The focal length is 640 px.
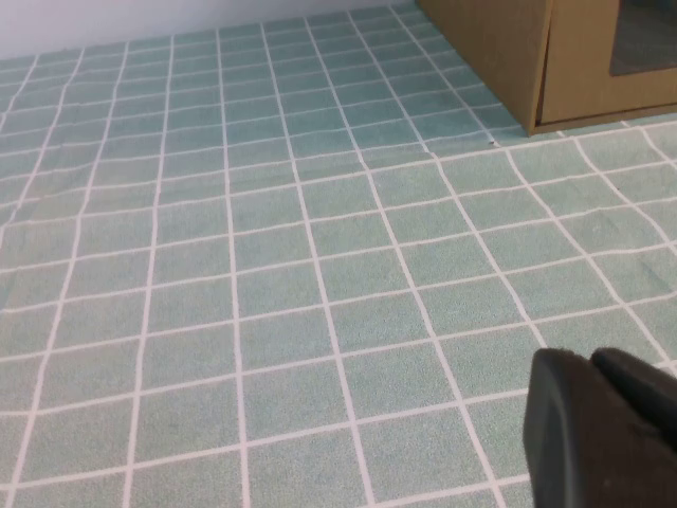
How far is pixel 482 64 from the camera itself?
1.698ft

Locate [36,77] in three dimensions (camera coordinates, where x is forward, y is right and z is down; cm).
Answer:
(62.9, -29.5, -17.7)

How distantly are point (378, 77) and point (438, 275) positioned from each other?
10.53 inches

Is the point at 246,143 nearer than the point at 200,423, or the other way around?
the point at 200,423

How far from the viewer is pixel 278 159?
45.8cm

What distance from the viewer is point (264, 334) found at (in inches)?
12.56

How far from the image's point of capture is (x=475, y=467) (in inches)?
9.90

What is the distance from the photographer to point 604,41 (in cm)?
41.1

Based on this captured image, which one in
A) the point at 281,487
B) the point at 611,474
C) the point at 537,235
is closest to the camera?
the point at 611,474

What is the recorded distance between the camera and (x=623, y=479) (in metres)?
0.07

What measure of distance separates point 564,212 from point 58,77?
493mm

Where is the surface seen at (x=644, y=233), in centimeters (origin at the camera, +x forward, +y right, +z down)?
(35.4, 16.6, -1.5)

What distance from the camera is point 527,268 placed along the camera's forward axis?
0.34m

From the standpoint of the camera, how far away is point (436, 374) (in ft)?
0.95

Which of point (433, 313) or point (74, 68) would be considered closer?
point (433, 313)

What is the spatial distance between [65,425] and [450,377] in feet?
0.56

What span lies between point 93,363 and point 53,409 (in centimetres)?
2.9

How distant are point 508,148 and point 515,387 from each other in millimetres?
209

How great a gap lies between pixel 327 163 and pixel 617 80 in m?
0.20

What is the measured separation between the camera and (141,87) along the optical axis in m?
0.58

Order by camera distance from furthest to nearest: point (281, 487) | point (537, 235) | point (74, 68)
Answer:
point (74, 68) → point (537, 235) → point (281, 487)

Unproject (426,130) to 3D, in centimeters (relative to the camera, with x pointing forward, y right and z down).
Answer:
(46.9, 6.3, -9.4)

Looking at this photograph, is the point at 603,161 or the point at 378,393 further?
the point at 603,161
